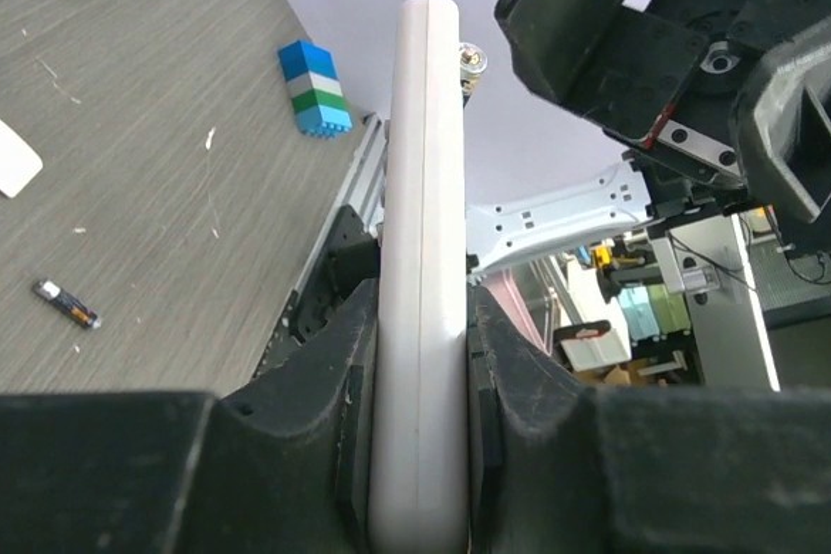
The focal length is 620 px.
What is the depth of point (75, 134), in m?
0.416
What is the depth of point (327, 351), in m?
0.096
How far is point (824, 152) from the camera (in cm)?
20.5
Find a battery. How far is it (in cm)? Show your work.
Location: (47, 290)
Edges: (37, 284), (100, 326)
Size in pixels = √((100 - 37)² + (326 - 284)²) = 76 px
Actual size ≈ 4.4 cm
Distance from the camera = focal length × actual size / size in pixels = 620 × 4.4 / 76 = 35.9 cm
